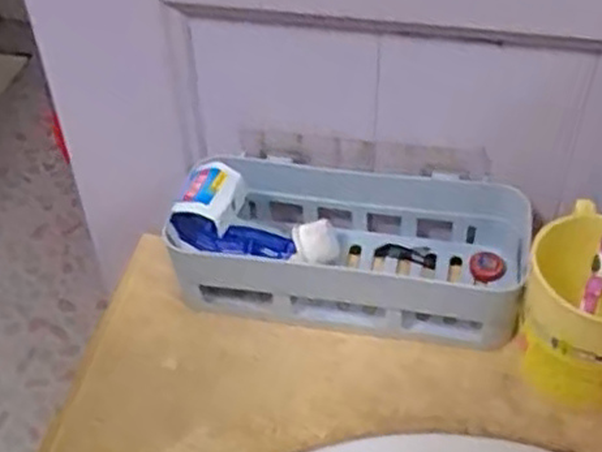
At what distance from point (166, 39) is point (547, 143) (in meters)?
0.288

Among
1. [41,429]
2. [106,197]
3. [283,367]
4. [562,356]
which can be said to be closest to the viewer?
[562,356]

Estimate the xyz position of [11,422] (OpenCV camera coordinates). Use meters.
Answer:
(-0.473, 0.321, 1.381)

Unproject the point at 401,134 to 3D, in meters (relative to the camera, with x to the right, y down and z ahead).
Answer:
(0.078, -0.070, 0.625)

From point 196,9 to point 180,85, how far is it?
5.8cm

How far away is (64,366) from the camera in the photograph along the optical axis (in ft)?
4.737

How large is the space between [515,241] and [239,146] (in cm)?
22.0

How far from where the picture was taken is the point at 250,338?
1.945ft

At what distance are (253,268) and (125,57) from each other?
0.170 metres

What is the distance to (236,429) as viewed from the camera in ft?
1.773

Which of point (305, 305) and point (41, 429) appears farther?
point (41, 429)

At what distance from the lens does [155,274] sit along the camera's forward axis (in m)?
0.637

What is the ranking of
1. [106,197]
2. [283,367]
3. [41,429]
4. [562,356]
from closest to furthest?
[562,356], [283,367], [106,197], [41,429]

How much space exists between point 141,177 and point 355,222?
16.8 centimetres

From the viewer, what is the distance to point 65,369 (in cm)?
144.5

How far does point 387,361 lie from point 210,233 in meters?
0.163

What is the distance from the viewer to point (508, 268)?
62.0 centimetres

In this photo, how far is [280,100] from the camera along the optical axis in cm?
61.8

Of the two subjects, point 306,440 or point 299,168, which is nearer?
point 306,440

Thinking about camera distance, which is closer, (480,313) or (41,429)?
(480,313)

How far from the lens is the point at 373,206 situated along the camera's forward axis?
0.634m

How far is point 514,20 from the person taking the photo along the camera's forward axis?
1.730ft

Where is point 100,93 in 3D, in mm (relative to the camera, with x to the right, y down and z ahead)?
(-144, -96, 591)
